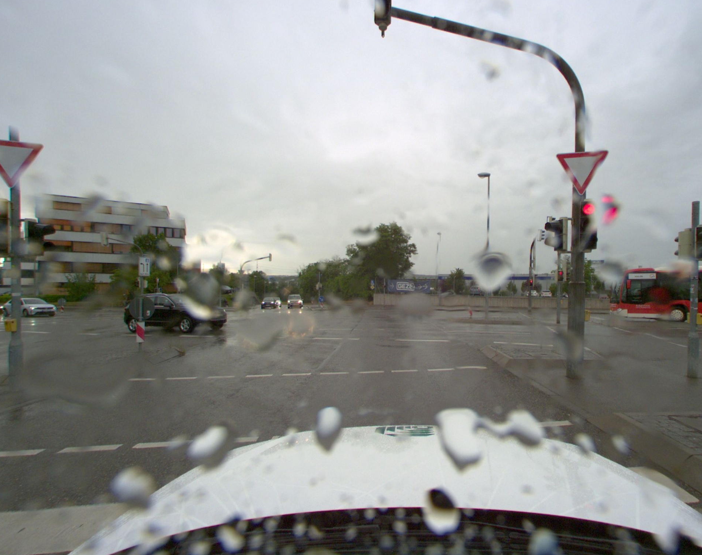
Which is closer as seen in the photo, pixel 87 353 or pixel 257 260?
pixel 87 353

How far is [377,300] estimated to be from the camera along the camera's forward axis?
46.6m

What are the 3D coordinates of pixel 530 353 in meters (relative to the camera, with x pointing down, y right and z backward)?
(1.67, 4.03, -7.43)

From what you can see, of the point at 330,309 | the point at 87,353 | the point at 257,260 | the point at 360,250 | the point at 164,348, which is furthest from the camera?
the point at 360,250

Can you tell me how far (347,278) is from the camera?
7373 centimetres

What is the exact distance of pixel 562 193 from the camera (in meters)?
5.95

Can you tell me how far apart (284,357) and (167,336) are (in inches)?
130

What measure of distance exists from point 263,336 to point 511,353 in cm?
976

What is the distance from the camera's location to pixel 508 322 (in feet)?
56.4

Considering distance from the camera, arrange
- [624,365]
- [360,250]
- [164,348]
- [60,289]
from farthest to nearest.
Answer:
[60,289], [360,250], [164,348], [624,365]

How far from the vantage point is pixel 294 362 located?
26.8ft

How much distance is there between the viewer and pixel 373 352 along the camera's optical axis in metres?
9.22

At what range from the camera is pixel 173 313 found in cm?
994

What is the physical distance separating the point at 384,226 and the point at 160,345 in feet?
138

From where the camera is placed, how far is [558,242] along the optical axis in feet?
19.3

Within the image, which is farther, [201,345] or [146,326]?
[201,345]

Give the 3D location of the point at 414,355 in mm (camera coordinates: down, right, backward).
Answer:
(1862, 1563, -8398)

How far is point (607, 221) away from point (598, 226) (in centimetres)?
16

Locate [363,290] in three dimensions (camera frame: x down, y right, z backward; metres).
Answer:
(2.19, 2.36, -58.10)

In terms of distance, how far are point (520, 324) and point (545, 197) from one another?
11.9m

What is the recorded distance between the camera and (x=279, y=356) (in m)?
9.12

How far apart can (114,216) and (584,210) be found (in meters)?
71.8

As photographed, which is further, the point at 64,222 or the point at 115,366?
the point at 64,222
